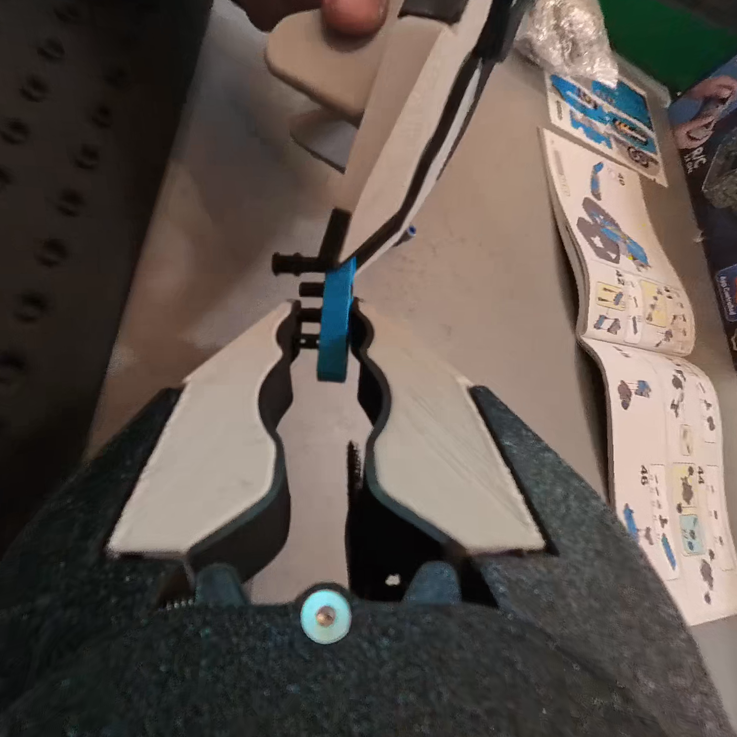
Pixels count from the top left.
Along the camera's viewing axis, the surface at 183,175 is 190 millimeters out.
Along the camera's viewing axis, the surface at 588,166 is 380 millimeters out.
Along the camera's viewing axis, the surface at 661,372 is 328 millimeters out.
